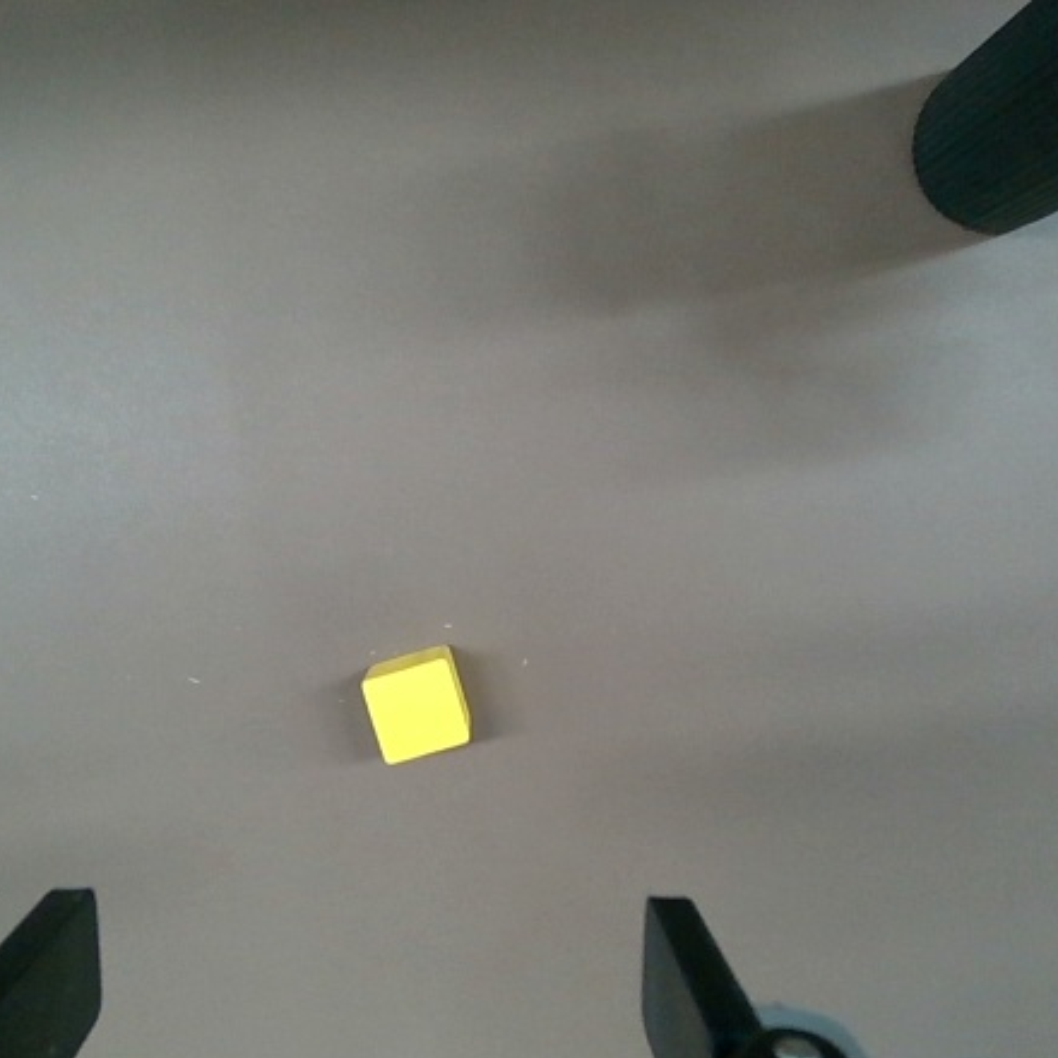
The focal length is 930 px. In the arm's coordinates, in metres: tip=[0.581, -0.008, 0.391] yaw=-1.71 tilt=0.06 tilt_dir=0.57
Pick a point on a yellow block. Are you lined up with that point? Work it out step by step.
Yellow block: pixel (417, 703)
Spot straight below the gripper: (442, 635)
Offset right in the picture ≈ -0.013 m
Offset up in the picture ≈ -0.031 m
Picture right, in the arm's axes = (cos(yaw), sin(yaw)) = (cos(-1.71), sin(-1.71)) = (-0.139, -0.990)
Picture up, in the arm's axes = (-sin(yaw), cos(yaw)) = (0.990, -0.139)
Move = offset right × picture right + offset up × picture up = -0.013 × (-0.139, -0.990) + (-0.031) × (0.990, -0.139) = (-0.029, 0.017) m
Target = tip + move = (0.581, -0.008) + (-0.029, 0.017) = (0.552, 0.009) m
Length of the move = √((-0.029)² + 0.017²) = 0.034 m
Lined up (within 0.02 m)? 0.034 ≥ 0.02, so no
